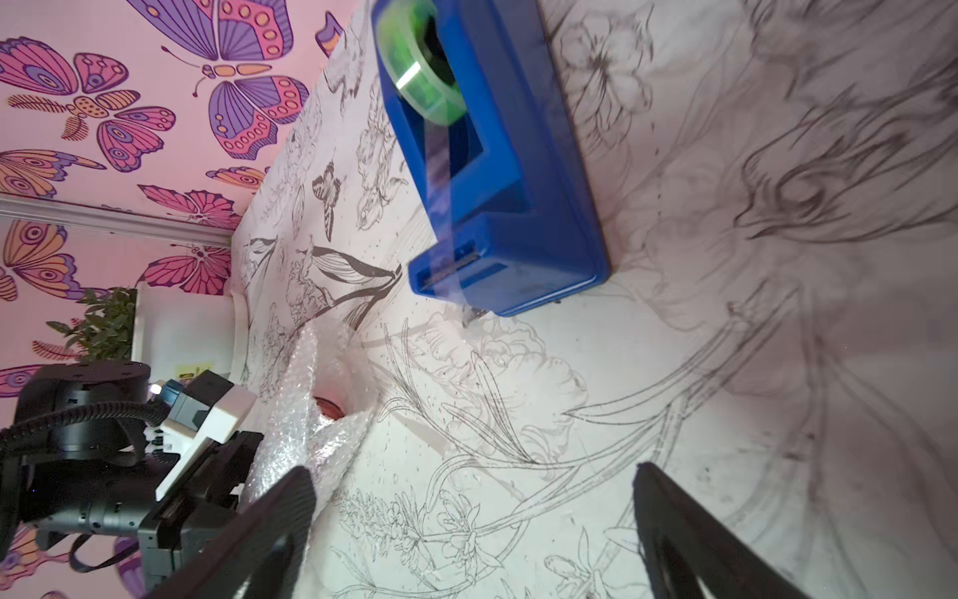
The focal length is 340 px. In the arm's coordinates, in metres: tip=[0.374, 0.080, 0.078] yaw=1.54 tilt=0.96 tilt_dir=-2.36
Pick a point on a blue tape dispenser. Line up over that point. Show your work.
Blue tape dispenser: pixel (493, 181)
Spot straight below the gripper: (591, 439)
Gap right in the picture ≈ -0.007 m
Gap up in the picture ≈ 0.092 m
Picture right, in the arm's axes = (cos(yaw), sin(yaw)) = (cos(1.54), sin(1.54)) = (0.031, 1.000)
Picture up, in the arm's axes = (-sin(yaw), cos(yaw)) = (-1.000, 0.031)
Move = gap right * picture right + gap up * picture up = -0.007 * (0.031, 1.000) + 0.092 * (-1.000, 0.031) = (-0.092, -0.004) m
Target = tip + move = (0.374, 0.080) + (-0.092, -0.004) = (0.282, 0.076) m
Length of the move = sqrt((-0.092)^2 + (-0.004)^2) = 0.092 m
Lined up before moving (within 0.02 m)? 0.092 >= 0.02, so no
